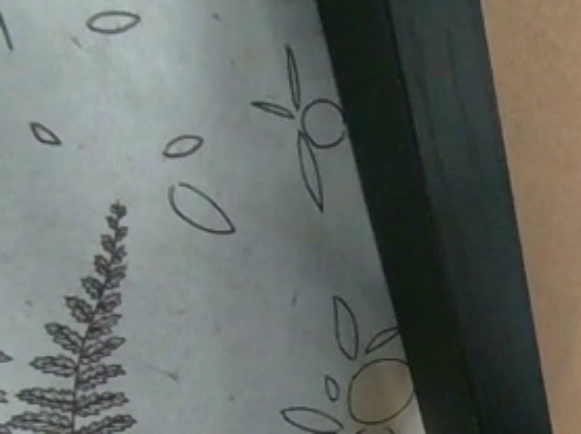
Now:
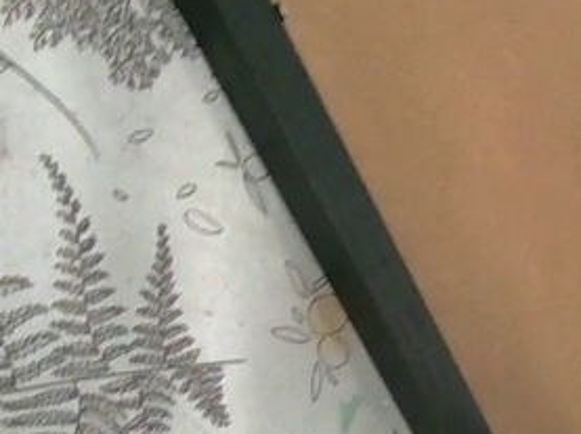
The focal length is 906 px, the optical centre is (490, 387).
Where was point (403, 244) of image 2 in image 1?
[533, 297]
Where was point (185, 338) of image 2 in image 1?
[119, 418]
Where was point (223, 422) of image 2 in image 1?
out of view
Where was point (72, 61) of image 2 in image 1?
out of view
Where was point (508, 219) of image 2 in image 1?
out of view
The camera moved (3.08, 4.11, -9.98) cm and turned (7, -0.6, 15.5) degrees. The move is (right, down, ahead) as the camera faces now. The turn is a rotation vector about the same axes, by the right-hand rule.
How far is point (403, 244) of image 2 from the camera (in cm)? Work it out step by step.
Same point in image 1: (533, 297)
Lens distortion: small
Corrected for the turn = (533, 297) rotated by (-7, 0.6, -15.5) degrees = (532, 397)
Disparity in y = 397 - 244 = 153 px
Pixels from centre = 397 - 387 = 10 px
Depth = (focal length * move down - pixels from centre * move ahead) / disparity = (906 * 4.11 - 10 * (-9.98)) / 153 = (3723.66 - (-99.8)) / 153 = 3823.46 / 153 = 25.0 cm
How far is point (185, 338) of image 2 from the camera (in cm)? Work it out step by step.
Same point in image 1: (119, 418)
Lens distortion: small
Corrected for the turn = (119, 418) rotated by (-7, 0.6, -15.5) degrees = (160, 627)
Disparity in y = 627 - 338 = 289 px
Pixels from centre = 627 - 387 = 240 px
Depth = (focal length * move down - pixels from centre * move ahead) / disparity = (906 * 4.11 - 240 * (-9.98)) / 289 = (3723.66 - (-2395.2)) / 289 = 6118.86 / 289 = 21.2 cm
